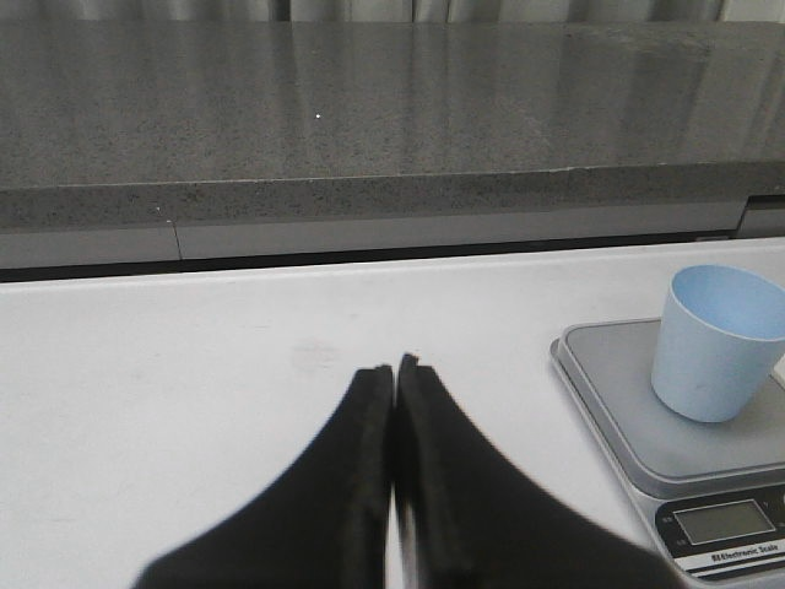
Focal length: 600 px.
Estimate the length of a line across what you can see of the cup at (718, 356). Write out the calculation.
Real size ≈ 9.9 cm
Edge pixels: (706, 421), (735, 268)
Size in the image = sqrt((735 - 706)^2 + (421 - 268)^2) = 156 px
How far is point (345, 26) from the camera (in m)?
1.040
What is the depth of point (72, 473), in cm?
39.5
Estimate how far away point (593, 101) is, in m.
0.738
